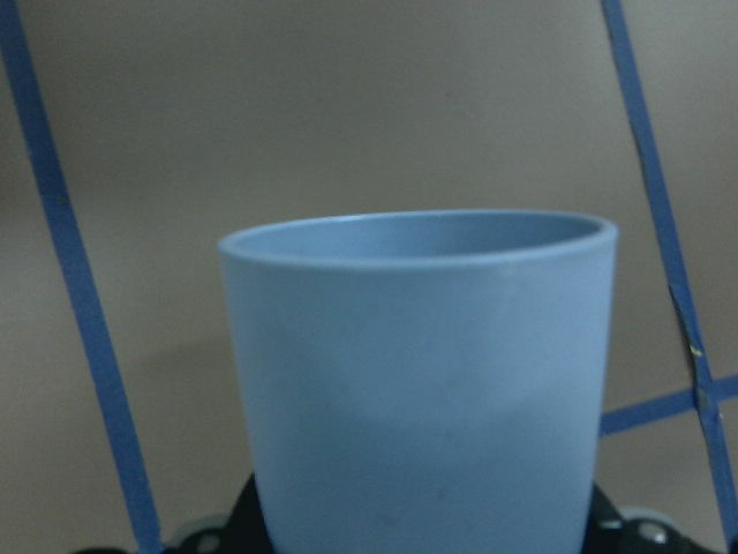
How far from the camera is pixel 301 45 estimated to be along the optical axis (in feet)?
0.704

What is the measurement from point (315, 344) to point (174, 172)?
141 mm

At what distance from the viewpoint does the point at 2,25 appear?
198mm

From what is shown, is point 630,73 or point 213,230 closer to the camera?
point 213,230

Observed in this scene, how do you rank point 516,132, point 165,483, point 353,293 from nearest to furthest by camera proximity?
point 353,293 < point 165,483 < point 516,132

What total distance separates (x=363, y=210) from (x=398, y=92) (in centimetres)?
5.1

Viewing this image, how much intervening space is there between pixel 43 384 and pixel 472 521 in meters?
0.175

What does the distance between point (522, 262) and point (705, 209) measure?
0.191 m

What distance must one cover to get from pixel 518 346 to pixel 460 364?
0.013 m

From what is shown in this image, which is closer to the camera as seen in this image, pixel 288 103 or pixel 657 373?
pixel 288 103

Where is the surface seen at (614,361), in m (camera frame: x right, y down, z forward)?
(0.107, 0.036, 0.235)

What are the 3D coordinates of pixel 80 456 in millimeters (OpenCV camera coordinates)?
(-110, 67, 202)

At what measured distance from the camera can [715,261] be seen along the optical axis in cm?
24.2

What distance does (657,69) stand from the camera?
237 mm

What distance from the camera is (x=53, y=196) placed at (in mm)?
201

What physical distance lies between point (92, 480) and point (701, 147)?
0.292m

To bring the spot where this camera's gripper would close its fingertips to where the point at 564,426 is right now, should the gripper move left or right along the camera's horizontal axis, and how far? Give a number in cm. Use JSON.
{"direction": "right", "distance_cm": 2.8}

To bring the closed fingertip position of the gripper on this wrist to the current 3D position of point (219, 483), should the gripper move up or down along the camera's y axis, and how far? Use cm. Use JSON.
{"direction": "down", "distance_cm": 2.2}

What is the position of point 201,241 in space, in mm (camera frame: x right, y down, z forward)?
(-66, -15, 209)

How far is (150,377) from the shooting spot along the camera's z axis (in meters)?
0.206

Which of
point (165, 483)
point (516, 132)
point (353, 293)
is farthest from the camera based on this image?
point (516, 132)

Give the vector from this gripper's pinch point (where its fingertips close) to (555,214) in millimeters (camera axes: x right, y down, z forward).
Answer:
(55, -81, 33)

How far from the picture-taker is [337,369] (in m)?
0.093

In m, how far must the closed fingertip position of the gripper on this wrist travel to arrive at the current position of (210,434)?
0.090

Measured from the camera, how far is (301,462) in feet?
0.331

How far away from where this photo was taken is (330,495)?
0.325ft

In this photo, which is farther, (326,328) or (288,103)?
(288,103)
